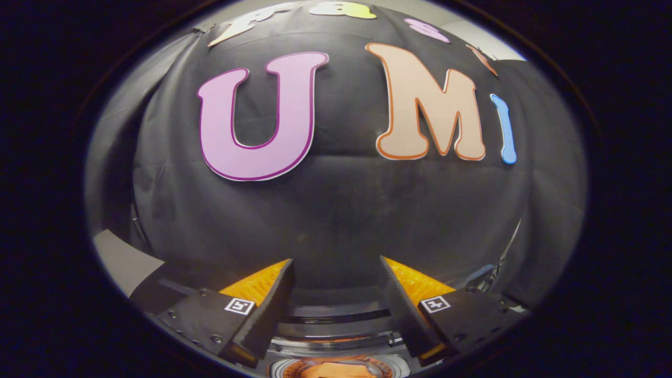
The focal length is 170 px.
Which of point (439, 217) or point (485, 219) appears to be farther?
point (485, 219)

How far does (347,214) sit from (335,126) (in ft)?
0.604

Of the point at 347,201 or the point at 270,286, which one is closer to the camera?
the point at 270,286

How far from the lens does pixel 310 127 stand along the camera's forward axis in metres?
0.264

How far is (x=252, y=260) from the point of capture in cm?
35.4

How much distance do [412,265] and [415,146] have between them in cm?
32.7

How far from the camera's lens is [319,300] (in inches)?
15.02

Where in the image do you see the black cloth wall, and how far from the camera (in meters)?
(336, 210), 0.317 meters

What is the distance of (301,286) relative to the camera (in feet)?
1.248

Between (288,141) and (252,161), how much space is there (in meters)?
0.083

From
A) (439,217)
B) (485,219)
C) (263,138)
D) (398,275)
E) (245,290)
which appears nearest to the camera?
(245,290)

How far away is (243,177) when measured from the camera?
0.294 meters

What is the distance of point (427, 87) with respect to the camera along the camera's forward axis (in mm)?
237

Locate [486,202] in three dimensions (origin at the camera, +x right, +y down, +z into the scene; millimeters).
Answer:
(412, 22, 352)

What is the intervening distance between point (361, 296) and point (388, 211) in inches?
11.04

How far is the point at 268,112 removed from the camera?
25.8 cm

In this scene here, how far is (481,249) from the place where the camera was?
40.0 cm

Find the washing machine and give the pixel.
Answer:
[336,344]

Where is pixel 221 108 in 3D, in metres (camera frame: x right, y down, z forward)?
(-0.245, -0.208, 0.247)
